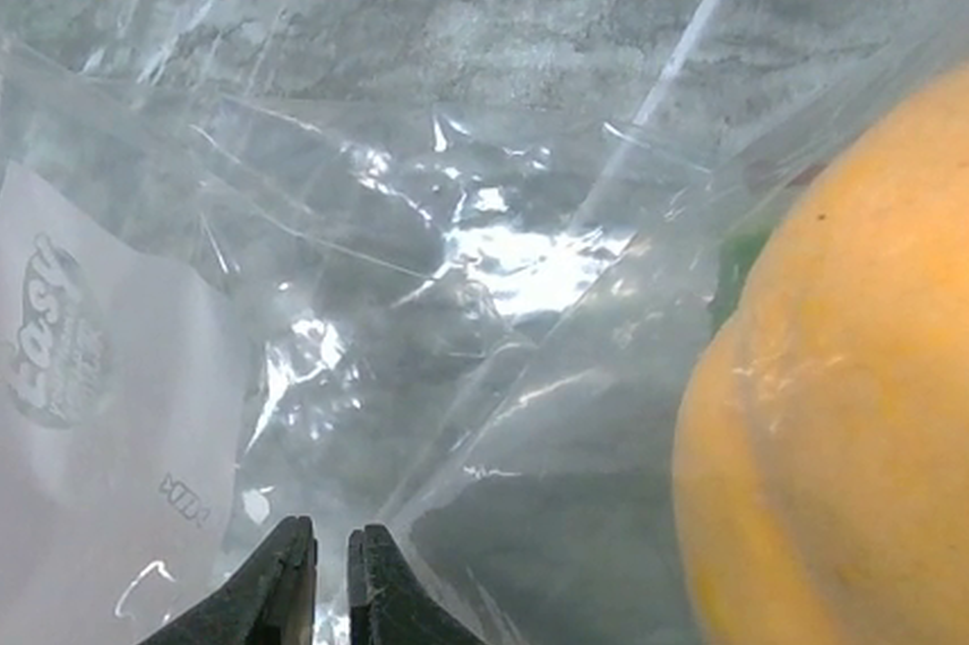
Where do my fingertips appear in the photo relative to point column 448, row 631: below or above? above
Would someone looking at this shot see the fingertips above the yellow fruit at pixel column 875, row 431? no
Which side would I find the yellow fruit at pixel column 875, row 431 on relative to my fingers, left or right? right
